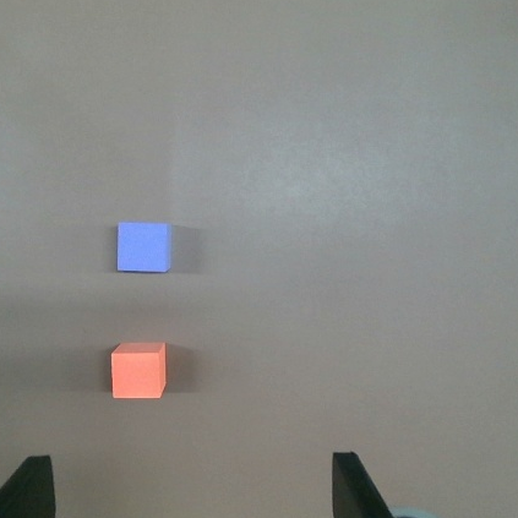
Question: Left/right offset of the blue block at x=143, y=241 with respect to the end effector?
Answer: left by 8.5 cm

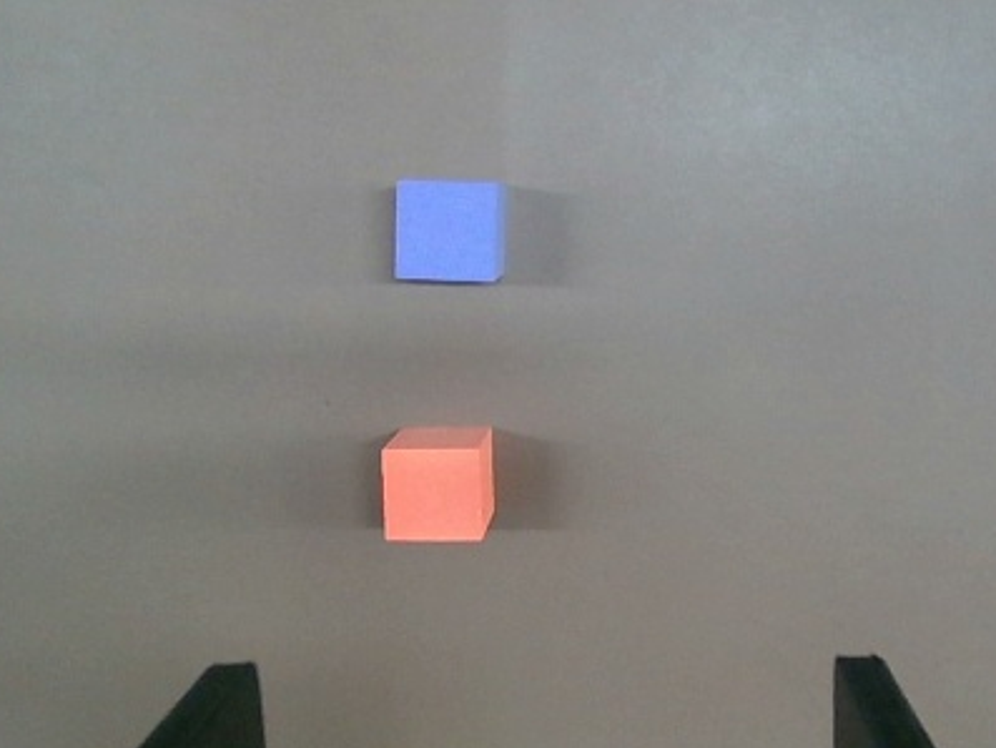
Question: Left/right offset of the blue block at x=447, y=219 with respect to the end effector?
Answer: left by 8.5 cm

